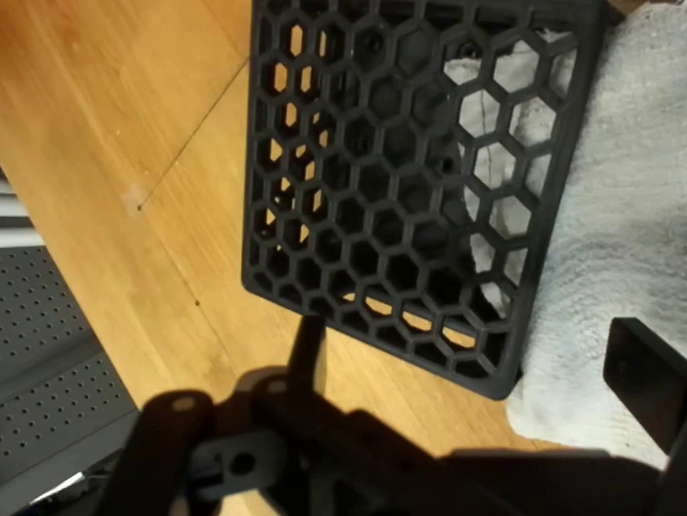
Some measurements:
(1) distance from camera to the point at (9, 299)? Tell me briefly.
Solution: It's roughly 1003 millimetres from the lens.
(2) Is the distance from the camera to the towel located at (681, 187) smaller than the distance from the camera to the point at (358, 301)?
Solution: yes
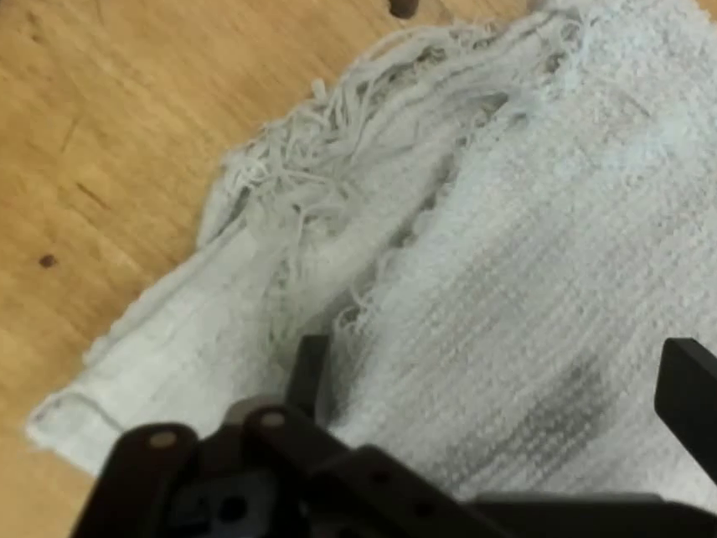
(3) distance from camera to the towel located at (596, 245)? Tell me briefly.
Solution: It's roughly 171 millimetres from the lens.
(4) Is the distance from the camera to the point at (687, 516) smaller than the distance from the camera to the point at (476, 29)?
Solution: yes
